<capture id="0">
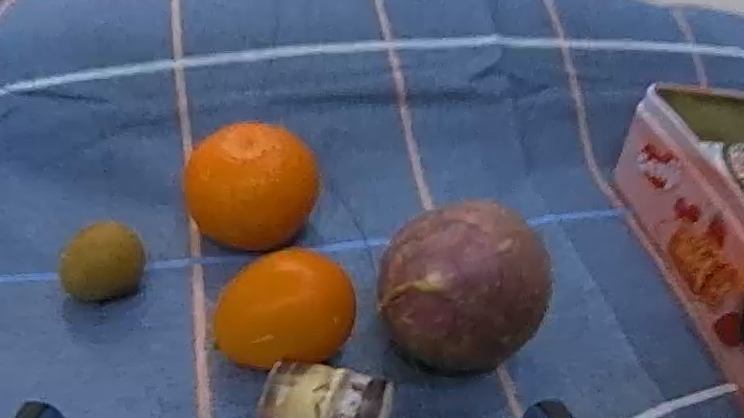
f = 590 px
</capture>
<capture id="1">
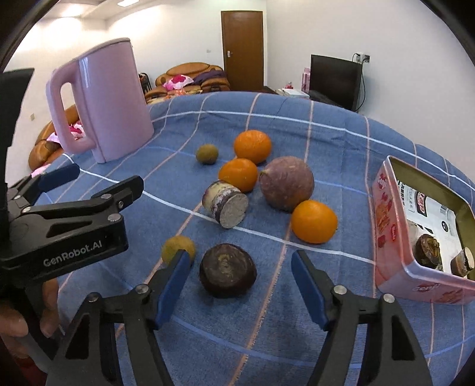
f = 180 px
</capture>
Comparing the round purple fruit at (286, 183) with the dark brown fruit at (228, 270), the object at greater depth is the round purple fruit.
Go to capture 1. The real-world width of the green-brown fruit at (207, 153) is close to 2.9 centimetres.
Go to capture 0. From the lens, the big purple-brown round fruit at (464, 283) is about 14.3 centimetres away.
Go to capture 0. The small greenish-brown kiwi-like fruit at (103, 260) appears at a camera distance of 18.2 centimetres.
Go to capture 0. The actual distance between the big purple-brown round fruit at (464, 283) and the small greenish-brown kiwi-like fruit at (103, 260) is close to 11.0 centimetres.
